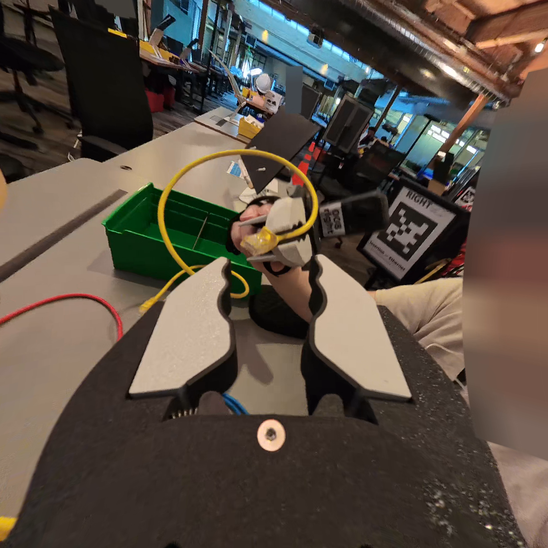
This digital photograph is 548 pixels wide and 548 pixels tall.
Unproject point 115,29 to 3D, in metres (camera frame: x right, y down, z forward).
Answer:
(-1.856, -2.862, 2.691)

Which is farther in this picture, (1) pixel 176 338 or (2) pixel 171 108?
(2) pixel 171 108

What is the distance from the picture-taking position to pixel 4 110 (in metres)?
2.081

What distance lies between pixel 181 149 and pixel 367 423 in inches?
54.70

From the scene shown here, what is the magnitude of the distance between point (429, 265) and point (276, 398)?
5.533 ft

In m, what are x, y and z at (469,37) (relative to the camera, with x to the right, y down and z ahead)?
(3.763, -4.567, 4.435)

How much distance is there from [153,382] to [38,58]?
10.343ft

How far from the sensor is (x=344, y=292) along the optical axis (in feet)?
0.322

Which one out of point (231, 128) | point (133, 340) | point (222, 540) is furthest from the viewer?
point (231, 128)

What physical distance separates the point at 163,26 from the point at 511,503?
516.6 cm

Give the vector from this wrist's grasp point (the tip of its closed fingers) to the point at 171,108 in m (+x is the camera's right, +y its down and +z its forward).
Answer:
(-2.055, -3.307, 4.465)

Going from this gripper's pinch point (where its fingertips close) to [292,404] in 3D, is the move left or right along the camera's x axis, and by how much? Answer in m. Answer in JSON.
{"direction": "right", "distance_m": 0.032}

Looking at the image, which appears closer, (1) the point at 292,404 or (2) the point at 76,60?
(1) the point at 292,404

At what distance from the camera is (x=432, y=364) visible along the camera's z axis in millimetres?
69

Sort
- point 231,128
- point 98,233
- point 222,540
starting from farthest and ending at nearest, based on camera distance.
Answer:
point 231,128
point 98,233
point 222,540

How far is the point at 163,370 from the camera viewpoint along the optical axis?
0.216 feet

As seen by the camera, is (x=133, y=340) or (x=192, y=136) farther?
(x=192, y=136)

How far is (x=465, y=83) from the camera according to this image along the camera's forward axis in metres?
4.795

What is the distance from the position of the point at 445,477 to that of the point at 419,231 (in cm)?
87.5

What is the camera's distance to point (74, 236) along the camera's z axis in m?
0.463

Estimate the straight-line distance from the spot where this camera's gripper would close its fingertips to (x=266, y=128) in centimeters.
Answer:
108.5

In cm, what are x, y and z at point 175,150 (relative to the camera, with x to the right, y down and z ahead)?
(-47.8, -59.6, 111.2)

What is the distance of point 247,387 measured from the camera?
37.1 centimetres

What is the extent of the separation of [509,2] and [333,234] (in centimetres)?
652.9

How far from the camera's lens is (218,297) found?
0.094 m

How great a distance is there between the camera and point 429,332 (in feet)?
1.397

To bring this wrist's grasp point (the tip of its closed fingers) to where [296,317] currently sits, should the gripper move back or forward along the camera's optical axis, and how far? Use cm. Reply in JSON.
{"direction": "forward", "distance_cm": 34.7}
